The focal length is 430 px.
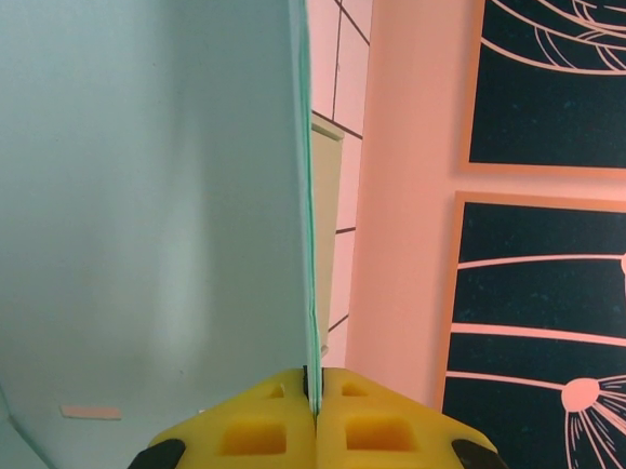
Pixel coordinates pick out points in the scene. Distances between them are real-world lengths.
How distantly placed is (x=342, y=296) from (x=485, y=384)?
0.194 metres

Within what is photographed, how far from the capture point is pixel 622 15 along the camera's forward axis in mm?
415

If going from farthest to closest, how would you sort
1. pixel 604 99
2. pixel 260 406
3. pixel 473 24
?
pixel 473 24 → pixel 604 99 → pixel 260 406

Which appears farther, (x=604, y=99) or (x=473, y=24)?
(x=473, y=24)

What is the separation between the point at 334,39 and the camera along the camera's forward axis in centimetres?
36.4

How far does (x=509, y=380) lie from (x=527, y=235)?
0.162 meters

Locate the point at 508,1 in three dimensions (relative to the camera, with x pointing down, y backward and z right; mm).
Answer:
(-243, -448, 205)

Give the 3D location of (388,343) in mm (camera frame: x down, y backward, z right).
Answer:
(131, -513, 91)

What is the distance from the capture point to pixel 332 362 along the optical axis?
45.2 cm

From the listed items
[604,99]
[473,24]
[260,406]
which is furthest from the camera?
[473,24]

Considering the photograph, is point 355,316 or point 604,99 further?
point 355,316

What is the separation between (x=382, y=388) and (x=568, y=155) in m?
0.449

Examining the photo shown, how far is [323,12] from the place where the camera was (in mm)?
335

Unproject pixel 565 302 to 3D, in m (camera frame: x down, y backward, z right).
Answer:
(0.071, -0.446, 0.265)

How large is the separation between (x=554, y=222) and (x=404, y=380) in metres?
0.244

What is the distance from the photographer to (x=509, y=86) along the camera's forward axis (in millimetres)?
453

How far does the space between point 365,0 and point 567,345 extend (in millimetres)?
414

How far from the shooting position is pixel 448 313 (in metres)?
0.488

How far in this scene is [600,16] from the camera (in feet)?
1.382

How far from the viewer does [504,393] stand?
1.552ft

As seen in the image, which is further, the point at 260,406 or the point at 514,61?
the point at 514,61

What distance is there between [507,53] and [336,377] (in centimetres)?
47.2

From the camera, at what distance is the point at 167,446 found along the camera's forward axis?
0.061 meters
